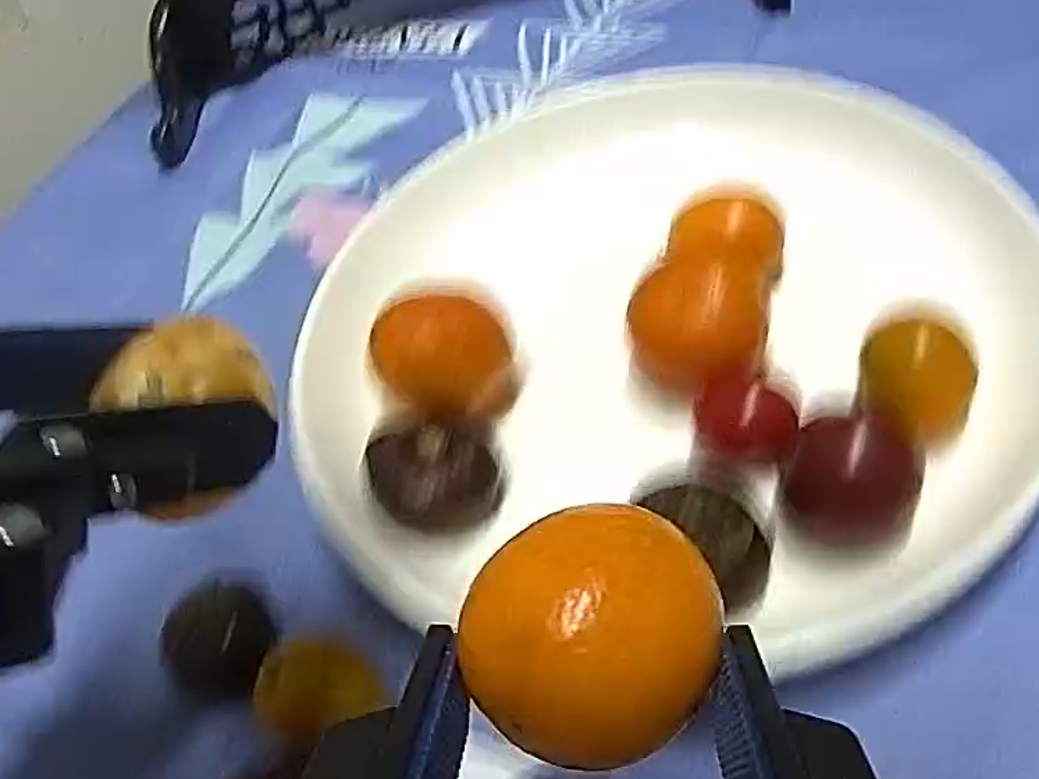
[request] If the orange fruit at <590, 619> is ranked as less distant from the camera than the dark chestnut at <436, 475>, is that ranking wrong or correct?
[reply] correct
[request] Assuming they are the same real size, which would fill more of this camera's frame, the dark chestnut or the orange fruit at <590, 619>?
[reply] the orange fruit
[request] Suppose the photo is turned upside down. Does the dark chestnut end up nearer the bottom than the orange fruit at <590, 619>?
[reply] yes
